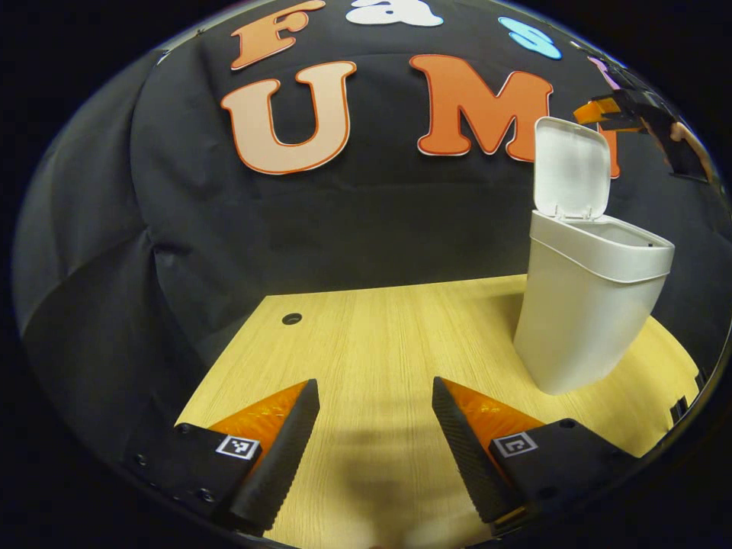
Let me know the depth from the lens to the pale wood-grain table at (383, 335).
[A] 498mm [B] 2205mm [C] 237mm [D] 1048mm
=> A
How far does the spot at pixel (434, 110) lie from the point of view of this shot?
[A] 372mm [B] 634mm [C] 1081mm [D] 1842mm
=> A
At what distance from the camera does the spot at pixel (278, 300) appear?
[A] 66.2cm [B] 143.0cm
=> A
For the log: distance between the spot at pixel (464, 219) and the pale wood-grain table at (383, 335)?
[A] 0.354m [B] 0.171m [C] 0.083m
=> A
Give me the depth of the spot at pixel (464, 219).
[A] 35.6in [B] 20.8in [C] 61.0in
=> B
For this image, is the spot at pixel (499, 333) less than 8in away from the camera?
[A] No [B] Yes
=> A
